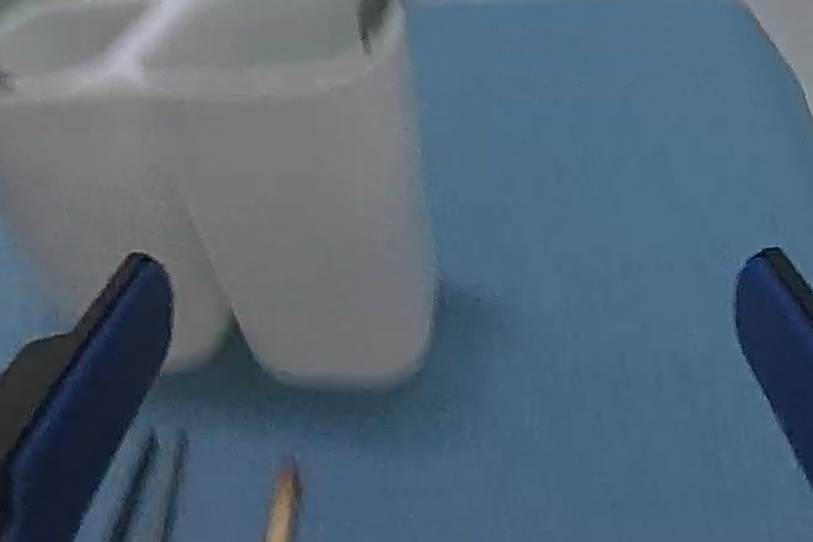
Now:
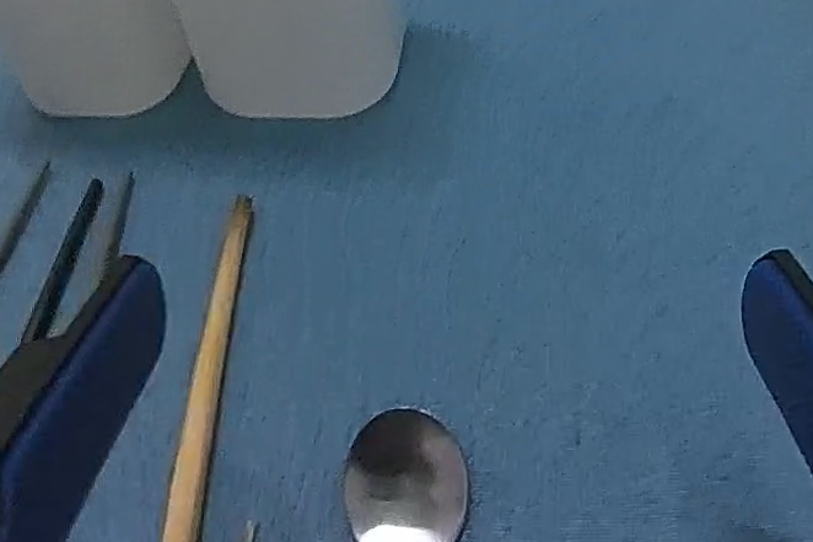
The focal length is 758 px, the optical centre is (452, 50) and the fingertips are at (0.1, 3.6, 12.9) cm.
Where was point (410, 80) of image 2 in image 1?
[443, 338]
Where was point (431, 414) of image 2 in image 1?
out of view
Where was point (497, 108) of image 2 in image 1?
[525, 368]
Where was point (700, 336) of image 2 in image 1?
out of view
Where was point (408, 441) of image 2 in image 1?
out of view
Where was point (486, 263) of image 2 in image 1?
[513, 525]
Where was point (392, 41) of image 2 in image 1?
[427, 310]
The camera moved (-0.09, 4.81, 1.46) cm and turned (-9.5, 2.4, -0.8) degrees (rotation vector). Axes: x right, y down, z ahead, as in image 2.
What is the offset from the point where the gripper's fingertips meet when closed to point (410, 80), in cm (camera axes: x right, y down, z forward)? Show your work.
Match in image 1: (443, 338)
Lens distortion: too large to triangulate
Depth by eye ≈ 24.7 cm
Right of the camera = (x - centre x) * depth / focal length = (410 - 452) * 24.7 / 758 = -1.4 cm
Down from the camera = (y - centre y) * depth / focal length = (80 - 50) * 24.7 / 758 = 1.0 cm
From the fingertips = (right, down, depth) - fingertips = (-1.4, 1.0, 24.7) - (0.1, 3.6, 12.9) = (-1.5, -2.6, 11.8) cm
Would closing now pinch that exact spot? no
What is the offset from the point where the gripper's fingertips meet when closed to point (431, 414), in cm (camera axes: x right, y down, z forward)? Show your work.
Match in image 1: out of view, so can't triangulate
Depth by eye ≈ 14.8 cm
Right of the camera ≈ -0.4 cm
Down from the camera ≈ 7.8 cm
From the fingertips = (right, down, depth) - fingertips = (-0.4, 7.8, 14.8) - (0.1, 3.6, 12.9) = (-0.5, 4.2, 1.9) cm
Would closing now pinch that exact spot? no
